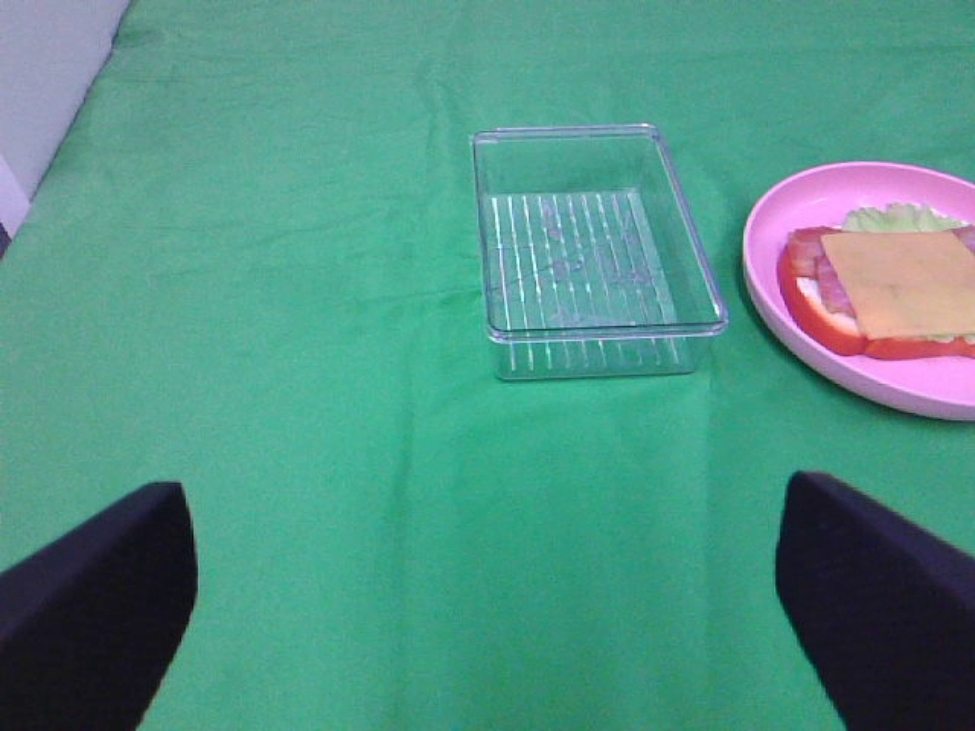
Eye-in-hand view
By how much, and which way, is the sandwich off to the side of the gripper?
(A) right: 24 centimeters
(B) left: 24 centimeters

A

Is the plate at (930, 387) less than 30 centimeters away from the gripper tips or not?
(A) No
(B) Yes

A

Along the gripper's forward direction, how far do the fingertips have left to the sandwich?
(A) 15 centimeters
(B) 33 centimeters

B

